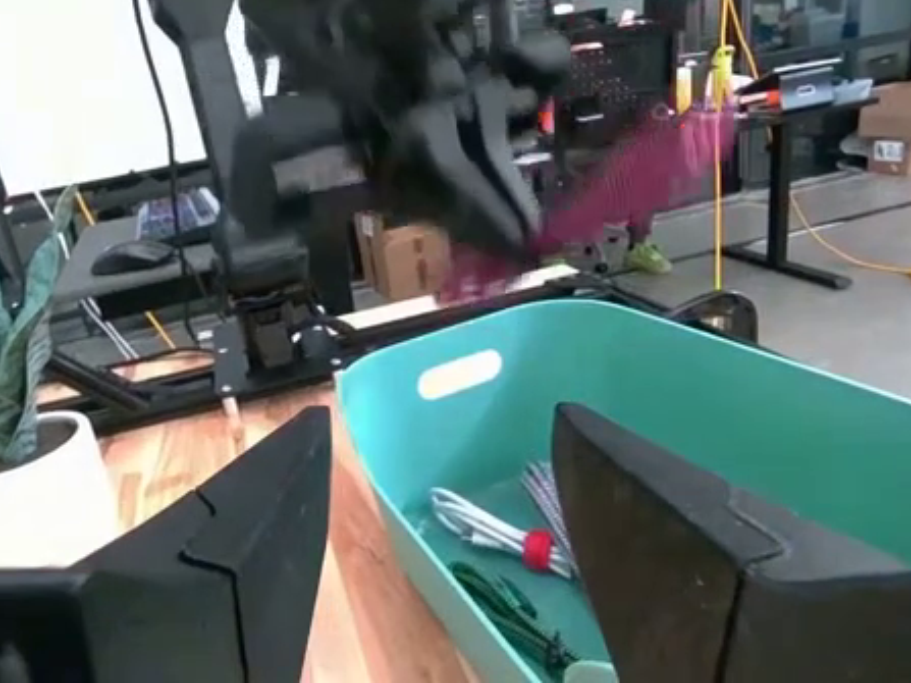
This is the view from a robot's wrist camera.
- Can you confirm the bin at (889, 469) lies to the right of the end effector? (yes/no)
- Yes.
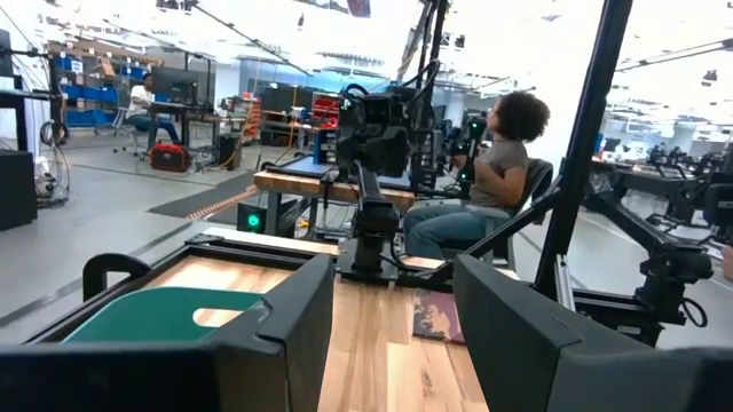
- Can you confirm the bin at (149, 316) lies to the right of the end effector? (yes/no)
- No.
